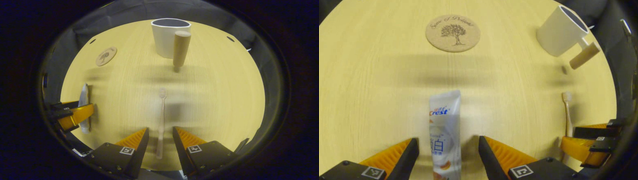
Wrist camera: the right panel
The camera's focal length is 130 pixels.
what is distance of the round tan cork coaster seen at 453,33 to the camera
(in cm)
22.1 centimetres
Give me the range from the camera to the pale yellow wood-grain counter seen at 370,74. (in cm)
16.0 centimetres
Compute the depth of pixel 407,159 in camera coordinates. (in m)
0.099 metres
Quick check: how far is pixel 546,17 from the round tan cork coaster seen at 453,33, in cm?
36.8 centimetres
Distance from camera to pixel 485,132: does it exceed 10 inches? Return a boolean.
false
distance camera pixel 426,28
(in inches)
8.2 inches
